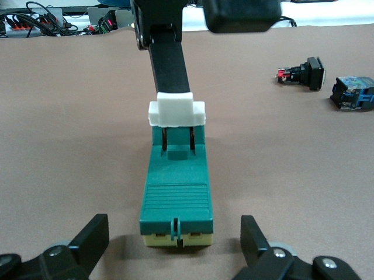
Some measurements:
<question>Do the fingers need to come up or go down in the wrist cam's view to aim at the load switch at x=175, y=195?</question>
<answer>up</answer>
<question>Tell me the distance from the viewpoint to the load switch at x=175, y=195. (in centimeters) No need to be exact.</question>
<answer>14 centimetres</answer>
